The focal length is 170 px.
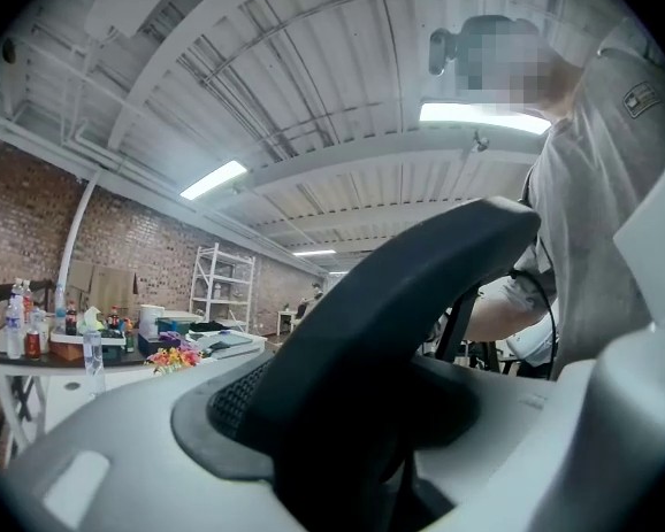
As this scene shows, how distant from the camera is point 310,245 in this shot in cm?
513.6

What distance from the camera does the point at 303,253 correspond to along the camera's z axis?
15.273 feet

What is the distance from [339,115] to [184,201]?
9.533 feet

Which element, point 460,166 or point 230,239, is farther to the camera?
point 230,239

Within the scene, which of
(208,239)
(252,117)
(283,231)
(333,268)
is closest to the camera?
(252,117)

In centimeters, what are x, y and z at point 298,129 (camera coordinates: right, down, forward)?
(-38.0, -160.2, 171.2)

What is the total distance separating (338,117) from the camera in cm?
156.9

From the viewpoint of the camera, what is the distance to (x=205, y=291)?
297.3 cm

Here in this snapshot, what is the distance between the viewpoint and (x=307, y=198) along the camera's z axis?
10.395ft

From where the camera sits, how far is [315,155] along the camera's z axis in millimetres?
2019

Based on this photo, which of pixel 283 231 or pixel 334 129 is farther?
pixel 283 231

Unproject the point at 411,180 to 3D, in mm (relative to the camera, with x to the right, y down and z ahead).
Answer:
(1284, -1389, 2559)

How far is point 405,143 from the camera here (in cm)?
164.9

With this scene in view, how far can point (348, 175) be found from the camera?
252.8 cm

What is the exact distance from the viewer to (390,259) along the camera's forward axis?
0.091 meters

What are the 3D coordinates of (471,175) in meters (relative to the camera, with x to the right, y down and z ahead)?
(2.198, -1.451, 2.180)

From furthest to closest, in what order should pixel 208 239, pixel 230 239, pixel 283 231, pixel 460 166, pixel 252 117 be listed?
pixel 283 231 > pixel 230 239 > pixel 208 239 > pixel 460 166 > pixel 252 117

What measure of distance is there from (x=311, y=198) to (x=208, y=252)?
7.189ft

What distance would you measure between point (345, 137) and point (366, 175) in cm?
78.3

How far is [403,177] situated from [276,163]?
6.323 ft

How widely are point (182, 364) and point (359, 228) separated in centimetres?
435.3

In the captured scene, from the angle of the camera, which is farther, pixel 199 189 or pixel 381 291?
pixel 199 189

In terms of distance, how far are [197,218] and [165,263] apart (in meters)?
1.074
